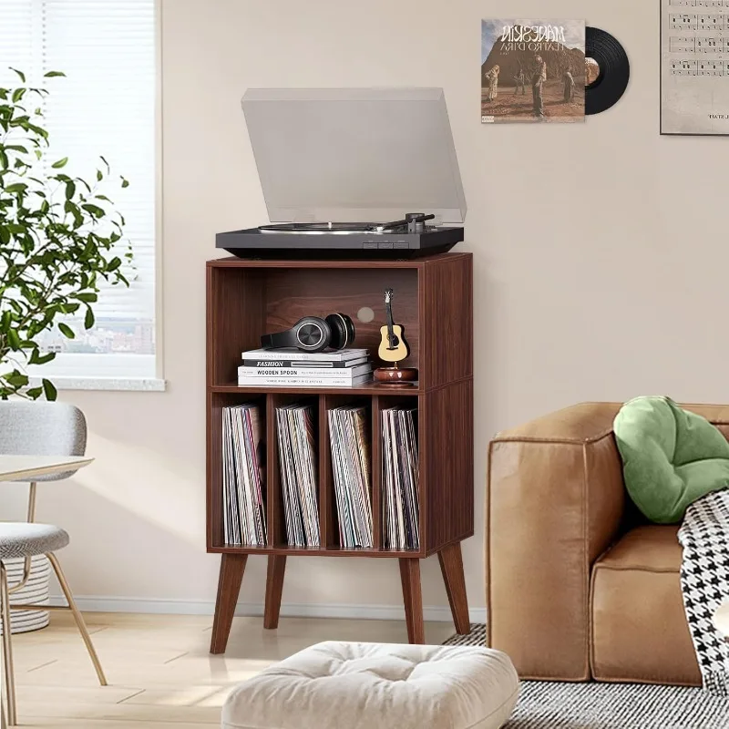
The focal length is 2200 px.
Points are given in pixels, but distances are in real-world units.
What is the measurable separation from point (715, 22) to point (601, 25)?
0.34 meters

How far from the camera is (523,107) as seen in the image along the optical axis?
6744 millimetres

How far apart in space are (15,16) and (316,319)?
167 centimetres

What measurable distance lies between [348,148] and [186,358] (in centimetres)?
93

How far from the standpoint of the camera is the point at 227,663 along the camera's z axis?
620cm

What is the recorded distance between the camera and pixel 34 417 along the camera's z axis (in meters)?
6.00

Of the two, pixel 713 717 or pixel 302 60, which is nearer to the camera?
pixel 713 717

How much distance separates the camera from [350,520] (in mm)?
6287

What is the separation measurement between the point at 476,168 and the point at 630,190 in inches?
19.0

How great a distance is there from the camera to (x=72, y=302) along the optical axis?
7291mm

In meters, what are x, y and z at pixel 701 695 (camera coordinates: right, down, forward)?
(0.77, 0.75, 5.02)

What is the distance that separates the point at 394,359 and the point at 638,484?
3.52 ft

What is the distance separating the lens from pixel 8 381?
679 centimetres

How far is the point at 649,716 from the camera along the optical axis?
4.85 m

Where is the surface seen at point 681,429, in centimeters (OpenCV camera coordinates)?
(83, 17, 581)

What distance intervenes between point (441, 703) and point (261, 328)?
9.71 feet

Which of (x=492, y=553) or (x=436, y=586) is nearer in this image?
(x=492, y=553)

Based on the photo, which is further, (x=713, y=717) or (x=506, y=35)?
(x=506, y=35)

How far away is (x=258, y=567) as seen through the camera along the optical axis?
7184mm

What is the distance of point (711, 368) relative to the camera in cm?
671

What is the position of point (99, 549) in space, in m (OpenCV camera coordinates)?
(-0.87, 0.61, 7.29)
